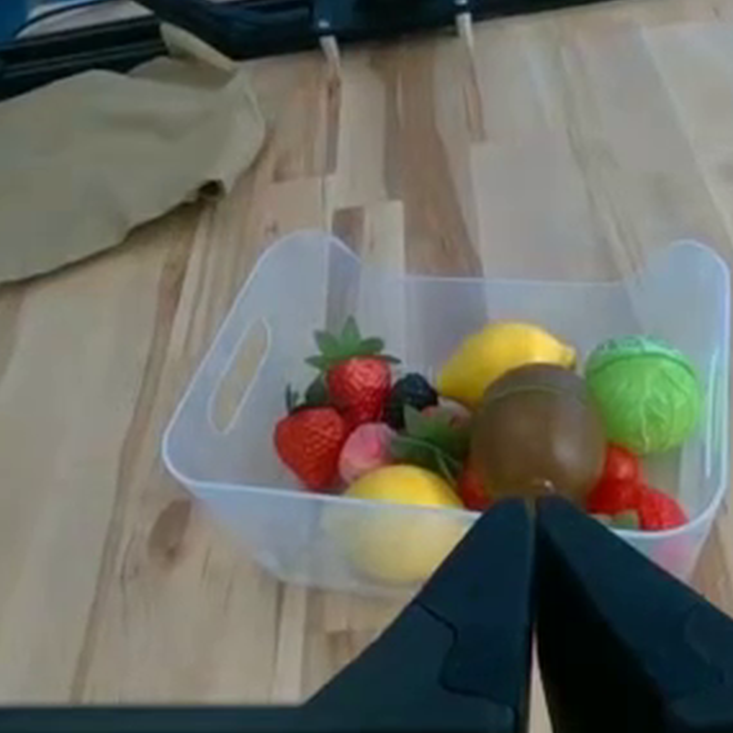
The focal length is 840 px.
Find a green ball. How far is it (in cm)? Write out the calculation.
Position in the image: (639, 371)
Edge pixels: (630, 337), (663, 448)
Size in the image = √((663 − 630)² + (448 − 337)²) = 116 px
Real size ≈ 4.7 cm
Distance from the camera = focal length × real size ÷ size in the image = 840 × 4.7 ÷ 116 = 34.0 cm
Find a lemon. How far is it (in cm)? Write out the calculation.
Position in the image: (507, 345)
Edge pixels: (436, 382), (551, 337)
Size in the image = √((551 − 436)² + (382 − 337)²) = 123 px
Real size ≈ 5.5 cm
Distance from the camera = focal length × real size ÷ size in the image = 840 × 5.5 ÷ 123 = 37.6 cm
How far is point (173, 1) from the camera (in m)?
0.657
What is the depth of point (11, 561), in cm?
37.4
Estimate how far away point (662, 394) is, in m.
0.329
